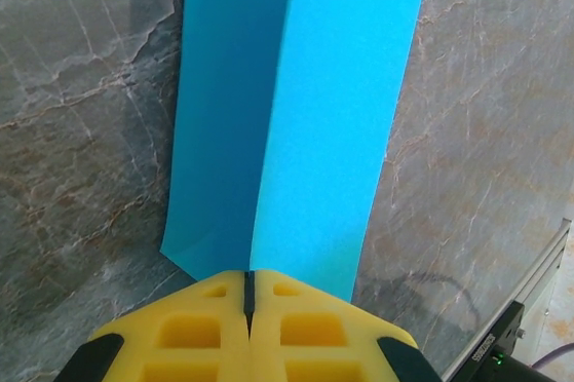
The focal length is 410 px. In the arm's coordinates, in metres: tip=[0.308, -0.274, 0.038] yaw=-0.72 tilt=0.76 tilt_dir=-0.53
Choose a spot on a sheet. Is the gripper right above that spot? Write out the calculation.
Sheet: pixel (331, 100)
Going straight down, the gripper lands at: (185, 246)
Gap right in the image ≈ 0.023 m
Gap up in the image ≈ 0.042 m
Image right, in the arm's axes = (cos(yaw), sin(yaw)) = (cos(-0.72), sin(-0.72)) = (0.752, -0.659)
Image up, in the arm's axes = (-sin(yaw), cos(yaw)) = (0.659, 0.752)
Move = gap right × image right + gap up × image up = 0.023 × (0.752, -0.659) + 0.042 × (0.659, 0.752) = (0.045, 0.016) m
Target = tip + move = (0.308, -0.274) + (0.045, 0.016) = (0.353, -0.258) m
Distance to move = √(0.045² + 0.016²) = 0.048 m
Lined up (within 0.02 m)? 0.048 ≥ 0.02, so no
